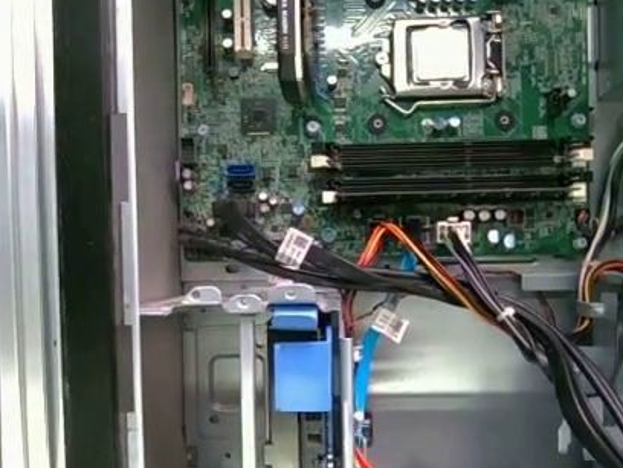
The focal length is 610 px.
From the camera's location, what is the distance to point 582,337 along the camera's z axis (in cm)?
34.3

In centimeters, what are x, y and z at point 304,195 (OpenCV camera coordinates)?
(-0.4, -2.3, 36.6)

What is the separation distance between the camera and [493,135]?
36.4 centimetres

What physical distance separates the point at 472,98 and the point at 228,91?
0.146 m

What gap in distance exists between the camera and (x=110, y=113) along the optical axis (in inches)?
8.56

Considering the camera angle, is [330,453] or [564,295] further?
[564,295]

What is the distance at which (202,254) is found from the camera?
0.359 meters

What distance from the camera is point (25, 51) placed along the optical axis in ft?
1.302

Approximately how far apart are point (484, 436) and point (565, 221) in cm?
14.1

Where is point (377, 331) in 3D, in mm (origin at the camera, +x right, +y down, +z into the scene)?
(36, 53, 325)

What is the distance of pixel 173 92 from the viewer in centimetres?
37.0

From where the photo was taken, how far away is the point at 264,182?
1.205 ft

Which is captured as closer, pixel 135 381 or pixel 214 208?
pixel 135 381

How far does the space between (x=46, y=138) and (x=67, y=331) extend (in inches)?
8.84

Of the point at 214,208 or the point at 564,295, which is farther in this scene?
the point at 564,295

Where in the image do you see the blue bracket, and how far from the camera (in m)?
(303, 364), 0.223 m

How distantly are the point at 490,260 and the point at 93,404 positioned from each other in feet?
0.817

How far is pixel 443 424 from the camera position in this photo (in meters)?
0.373
